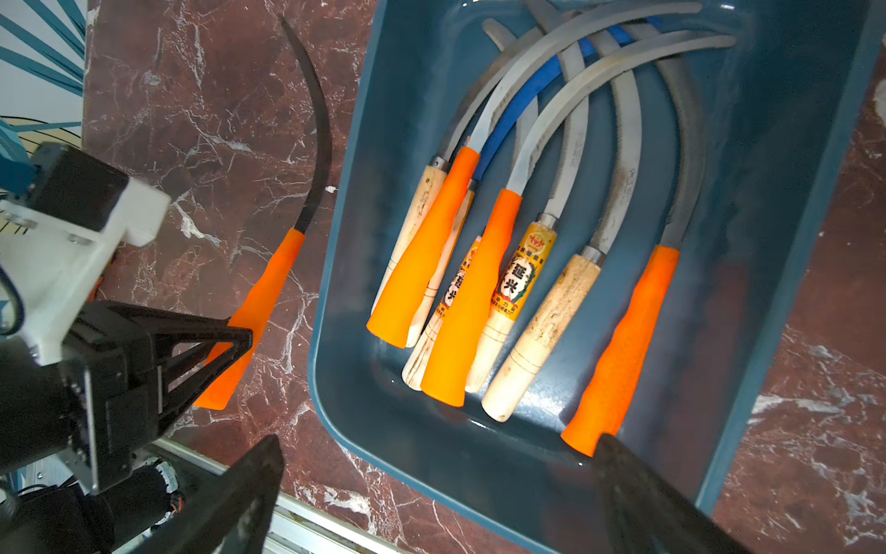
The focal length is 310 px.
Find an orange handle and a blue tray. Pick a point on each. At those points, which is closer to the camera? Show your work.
Orange handle: pixel (607, 397), depth ≈ 21.5 cm
Blue tray: pixel (782, 87), depth ≈ 17.1 cm
Compare the depths: 17.1 < 21.5
Closer to the camera: blue tray
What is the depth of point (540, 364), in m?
0.23
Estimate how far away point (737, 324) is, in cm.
16.3
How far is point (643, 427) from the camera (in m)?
0.21
